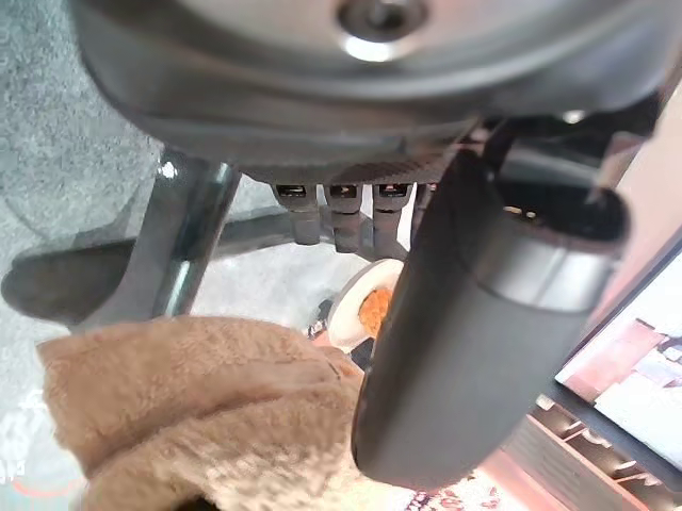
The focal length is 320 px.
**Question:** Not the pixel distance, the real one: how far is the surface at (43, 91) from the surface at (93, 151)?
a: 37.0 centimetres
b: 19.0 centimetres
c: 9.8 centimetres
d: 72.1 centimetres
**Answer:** c

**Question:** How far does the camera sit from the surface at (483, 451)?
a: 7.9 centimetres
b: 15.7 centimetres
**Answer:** a

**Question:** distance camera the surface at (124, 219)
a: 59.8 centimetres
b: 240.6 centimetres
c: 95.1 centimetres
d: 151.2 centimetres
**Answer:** a

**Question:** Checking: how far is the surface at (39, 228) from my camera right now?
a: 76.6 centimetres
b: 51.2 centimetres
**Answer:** b

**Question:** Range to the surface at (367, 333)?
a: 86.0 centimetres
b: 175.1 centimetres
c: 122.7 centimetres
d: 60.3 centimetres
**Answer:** d

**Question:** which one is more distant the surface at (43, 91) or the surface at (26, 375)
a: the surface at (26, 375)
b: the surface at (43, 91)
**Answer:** a

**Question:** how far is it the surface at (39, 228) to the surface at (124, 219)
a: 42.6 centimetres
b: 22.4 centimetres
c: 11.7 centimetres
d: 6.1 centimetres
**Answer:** c

